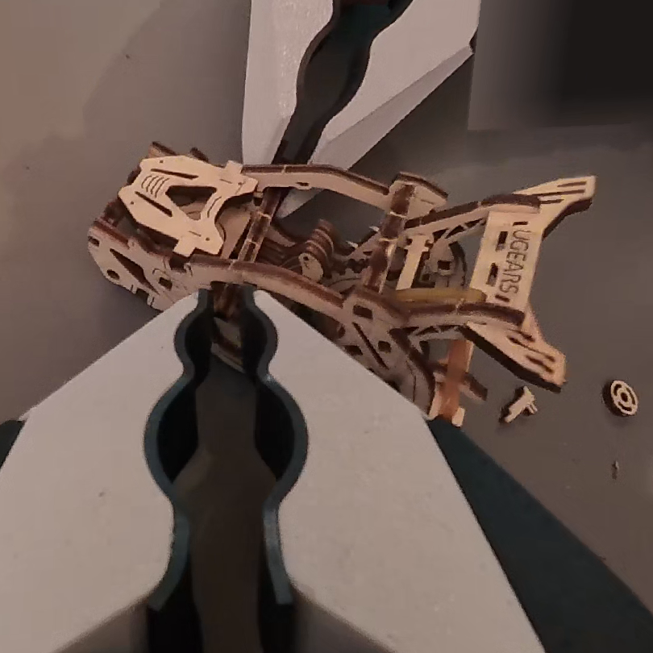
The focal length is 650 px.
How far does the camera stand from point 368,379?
4.16 inches

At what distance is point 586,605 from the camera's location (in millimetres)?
72

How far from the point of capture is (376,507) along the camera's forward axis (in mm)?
81

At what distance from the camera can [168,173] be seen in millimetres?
160

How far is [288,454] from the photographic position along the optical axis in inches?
3.75
